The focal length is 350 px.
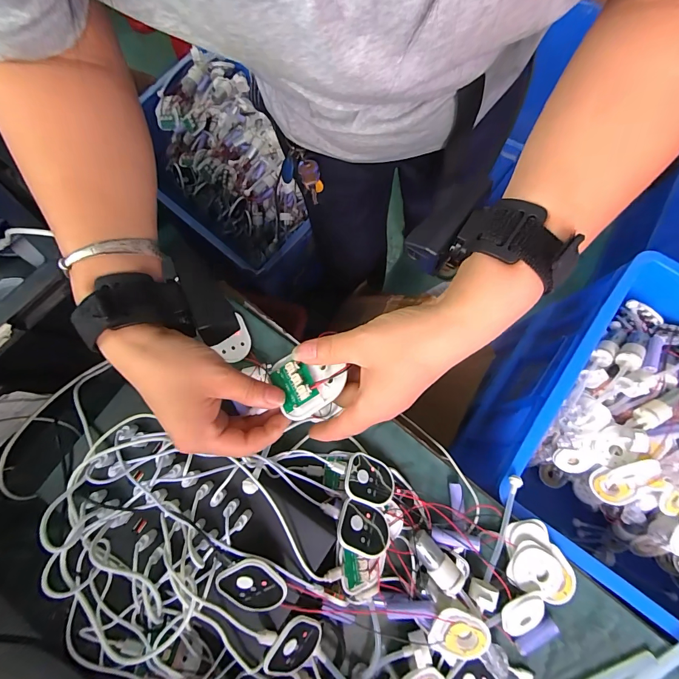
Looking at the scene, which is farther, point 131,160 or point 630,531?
point 630,531

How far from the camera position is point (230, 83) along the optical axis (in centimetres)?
85.7

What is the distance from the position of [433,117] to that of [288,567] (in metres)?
0.444

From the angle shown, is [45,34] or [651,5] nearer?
[651,5]

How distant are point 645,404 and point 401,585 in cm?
38.0

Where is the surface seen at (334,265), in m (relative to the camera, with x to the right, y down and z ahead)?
(-0.012, -0.197, 0.933)

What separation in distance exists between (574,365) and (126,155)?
1.763 feet

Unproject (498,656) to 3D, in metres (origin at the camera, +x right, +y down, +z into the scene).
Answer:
(0.163, 0.325, 0.359)

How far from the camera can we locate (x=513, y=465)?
0.436 meters

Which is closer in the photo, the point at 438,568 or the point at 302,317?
the point at 438,568

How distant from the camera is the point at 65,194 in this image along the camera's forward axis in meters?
0.232

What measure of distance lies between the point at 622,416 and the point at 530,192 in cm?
42.3

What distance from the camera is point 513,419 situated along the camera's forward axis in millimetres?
546

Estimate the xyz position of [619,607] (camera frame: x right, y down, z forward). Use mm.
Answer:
(314, 301, 394)

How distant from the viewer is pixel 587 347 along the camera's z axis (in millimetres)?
466

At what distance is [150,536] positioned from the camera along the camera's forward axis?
1.017ft

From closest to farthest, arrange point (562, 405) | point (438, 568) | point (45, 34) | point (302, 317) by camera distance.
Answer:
point (45, 34), point (438, 568), point (562, 405), point (302, 317)

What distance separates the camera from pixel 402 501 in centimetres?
39.9

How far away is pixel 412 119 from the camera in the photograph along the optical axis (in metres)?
0.330

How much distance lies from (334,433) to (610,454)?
1.391 ft

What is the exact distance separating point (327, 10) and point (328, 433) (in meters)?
0.237

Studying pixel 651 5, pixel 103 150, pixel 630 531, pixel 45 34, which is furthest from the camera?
pixel 630 531

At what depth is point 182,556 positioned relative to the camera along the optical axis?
11.21 inches
